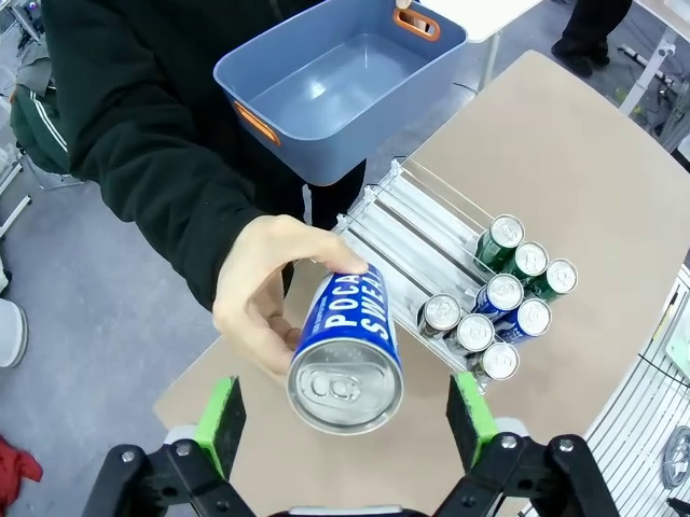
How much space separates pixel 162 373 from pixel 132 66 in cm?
149.8

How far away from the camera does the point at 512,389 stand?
1.920ft

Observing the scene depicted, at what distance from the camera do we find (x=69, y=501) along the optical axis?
1.346m

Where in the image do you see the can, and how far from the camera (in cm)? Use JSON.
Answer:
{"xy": [345, 361], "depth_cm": 16.6}

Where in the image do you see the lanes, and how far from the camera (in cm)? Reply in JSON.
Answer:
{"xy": [414, 231], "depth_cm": 68.7}

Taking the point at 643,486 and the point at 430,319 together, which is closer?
the point at 430,319

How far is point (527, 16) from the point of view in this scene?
79.97 inches

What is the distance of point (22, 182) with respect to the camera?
204.6 cm

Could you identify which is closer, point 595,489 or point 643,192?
point 595,489

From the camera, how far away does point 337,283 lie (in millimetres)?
235

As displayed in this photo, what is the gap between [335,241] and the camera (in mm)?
248

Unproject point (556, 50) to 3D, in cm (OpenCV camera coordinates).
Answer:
(126.9, -126.9, 184.1)

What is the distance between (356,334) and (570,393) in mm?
592

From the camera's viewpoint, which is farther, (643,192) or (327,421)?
(643,192)

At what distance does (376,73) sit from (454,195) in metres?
0.295

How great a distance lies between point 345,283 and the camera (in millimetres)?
232

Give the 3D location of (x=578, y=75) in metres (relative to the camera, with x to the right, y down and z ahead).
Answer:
(1.383, -1.101, 1.825)

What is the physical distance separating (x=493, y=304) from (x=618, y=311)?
33.1 centimetres

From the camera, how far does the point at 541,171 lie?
700 millimetres
